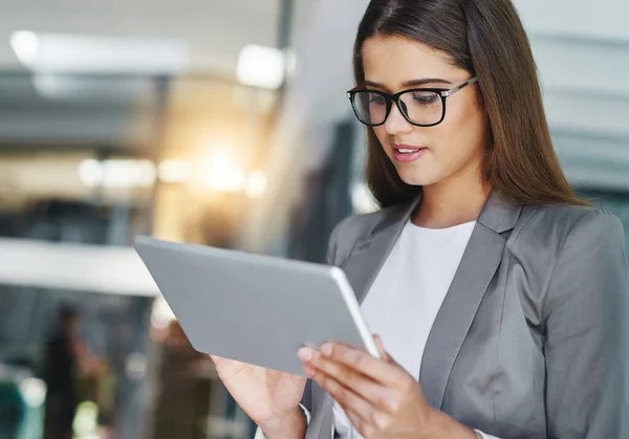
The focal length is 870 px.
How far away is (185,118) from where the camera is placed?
596 centimetres

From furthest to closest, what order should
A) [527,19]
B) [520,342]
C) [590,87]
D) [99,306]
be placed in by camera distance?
1. [99,306]
2. [590,87]
3. [527,19]
4. [520,342]

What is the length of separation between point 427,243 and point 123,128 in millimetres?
4494

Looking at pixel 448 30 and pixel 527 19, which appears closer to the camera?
pixel 448 30

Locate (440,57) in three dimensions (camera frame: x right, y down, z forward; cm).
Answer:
(23, -30, 162)

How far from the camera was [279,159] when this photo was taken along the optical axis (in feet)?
19.8

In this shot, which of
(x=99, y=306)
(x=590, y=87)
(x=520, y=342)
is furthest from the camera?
(x=99, y=306)

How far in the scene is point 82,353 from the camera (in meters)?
5.71

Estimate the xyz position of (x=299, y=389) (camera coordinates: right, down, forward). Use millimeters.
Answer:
(-29, 324, 1659)

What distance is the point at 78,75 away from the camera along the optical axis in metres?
5.89

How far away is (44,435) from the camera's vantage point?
19.3 ft

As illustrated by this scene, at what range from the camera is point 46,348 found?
226 inches

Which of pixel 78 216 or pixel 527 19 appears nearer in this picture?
pixel 527 19

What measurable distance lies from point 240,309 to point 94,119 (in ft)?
15.7

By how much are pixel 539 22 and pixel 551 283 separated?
2.57 metres

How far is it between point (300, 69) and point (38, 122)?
6.18 feet

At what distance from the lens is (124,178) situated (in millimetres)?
5887

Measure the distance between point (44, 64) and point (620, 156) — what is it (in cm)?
397

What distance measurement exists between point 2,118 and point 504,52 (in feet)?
16.2

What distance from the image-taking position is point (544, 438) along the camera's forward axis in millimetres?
1486

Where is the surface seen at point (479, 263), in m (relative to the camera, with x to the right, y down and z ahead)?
(0.30, 0.08, 1.60)

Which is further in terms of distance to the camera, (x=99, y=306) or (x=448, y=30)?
(x=99, y=306)

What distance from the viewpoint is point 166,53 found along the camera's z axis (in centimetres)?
586
